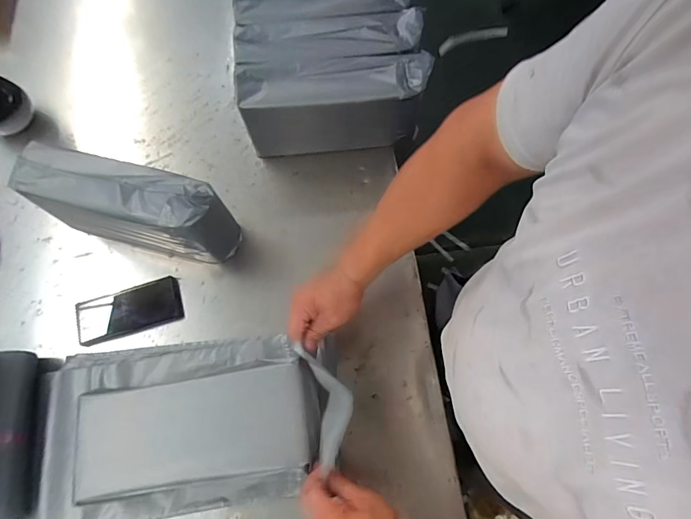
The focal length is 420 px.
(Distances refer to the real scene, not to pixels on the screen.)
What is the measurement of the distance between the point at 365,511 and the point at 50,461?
48.8 cm

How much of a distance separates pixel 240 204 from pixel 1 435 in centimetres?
48.8

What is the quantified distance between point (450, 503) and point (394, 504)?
0.270 ft

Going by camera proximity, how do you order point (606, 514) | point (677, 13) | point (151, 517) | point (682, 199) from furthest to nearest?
point (151, 517) → point (606, 514) → point (677, 13) → point (682, 199)

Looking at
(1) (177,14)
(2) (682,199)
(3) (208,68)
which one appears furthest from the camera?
(1) (177,14)

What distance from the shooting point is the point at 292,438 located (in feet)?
1.769

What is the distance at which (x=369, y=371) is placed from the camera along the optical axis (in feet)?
2.151

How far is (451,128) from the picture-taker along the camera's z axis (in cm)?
45.1

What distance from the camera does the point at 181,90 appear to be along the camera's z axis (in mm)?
890

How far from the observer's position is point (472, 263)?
1.606 metres

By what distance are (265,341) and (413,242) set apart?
29.4 cm

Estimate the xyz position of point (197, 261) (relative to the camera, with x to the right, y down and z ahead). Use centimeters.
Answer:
(-25.8, 0.4, 74.9)

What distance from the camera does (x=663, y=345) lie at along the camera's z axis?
203 mm

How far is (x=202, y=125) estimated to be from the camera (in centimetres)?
84.7

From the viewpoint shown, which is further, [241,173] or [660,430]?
[241,173]

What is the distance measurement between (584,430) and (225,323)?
56.3 cm

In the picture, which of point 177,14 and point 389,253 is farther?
point 177,14

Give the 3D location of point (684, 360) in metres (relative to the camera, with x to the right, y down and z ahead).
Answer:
(0.162, 0.049, 0.193)

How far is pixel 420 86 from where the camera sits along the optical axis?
2.212 ft

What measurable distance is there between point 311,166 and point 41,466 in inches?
25.21

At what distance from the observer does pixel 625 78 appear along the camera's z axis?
24.0 cm

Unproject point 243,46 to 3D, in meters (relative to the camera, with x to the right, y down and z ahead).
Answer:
(-0.170, -0.356, 0.724)

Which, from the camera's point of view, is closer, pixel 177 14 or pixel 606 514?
pixel 606 514
